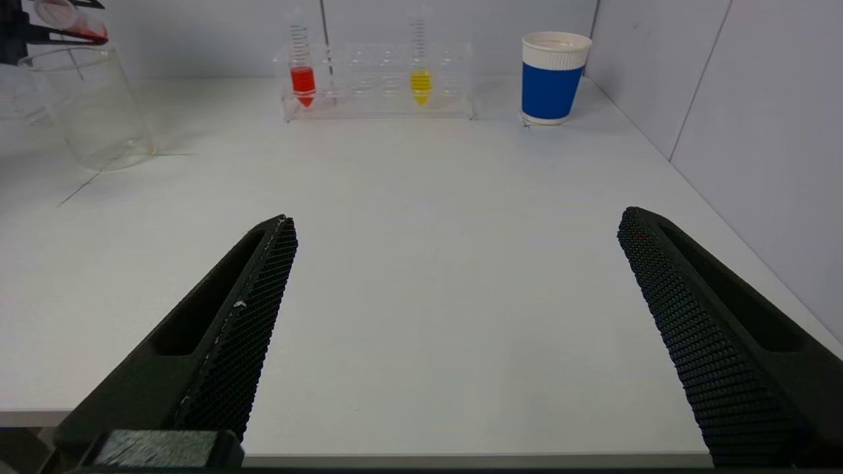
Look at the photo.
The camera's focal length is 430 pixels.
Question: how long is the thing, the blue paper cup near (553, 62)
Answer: 111 millimeters

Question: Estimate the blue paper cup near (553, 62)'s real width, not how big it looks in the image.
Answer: 62 millimeters

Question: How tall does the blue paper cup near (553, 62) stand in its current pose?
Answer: 89 millimeters

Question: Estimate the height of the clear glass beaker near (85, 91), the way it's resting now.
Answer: 103 millimeters

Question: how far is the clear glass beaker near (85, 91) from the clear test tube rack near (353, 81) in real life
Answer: 294 millimeters

